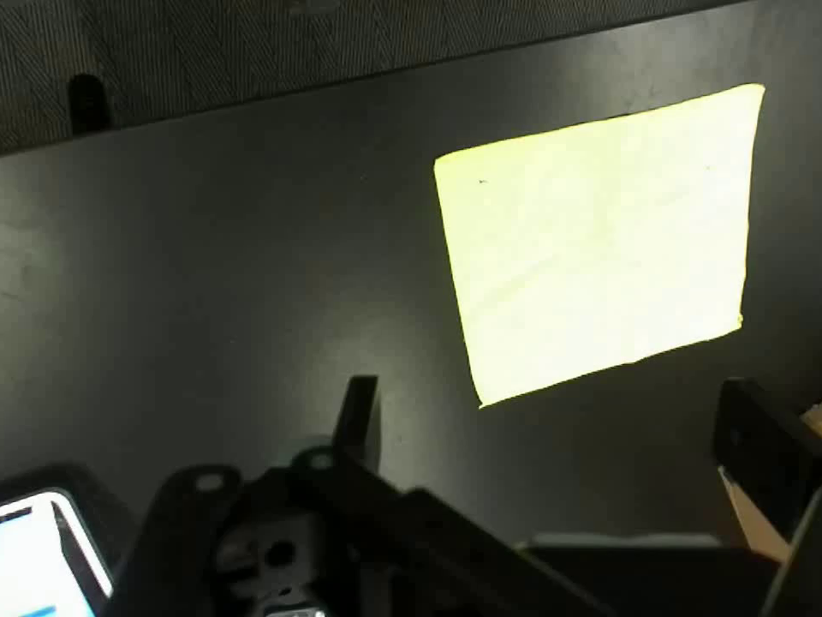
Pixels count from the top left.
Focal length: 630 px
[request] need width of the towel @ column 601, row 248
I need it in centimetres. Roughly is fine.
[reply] 36 cm
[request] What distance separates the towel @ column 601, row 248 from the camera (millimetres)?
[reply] 707 mm
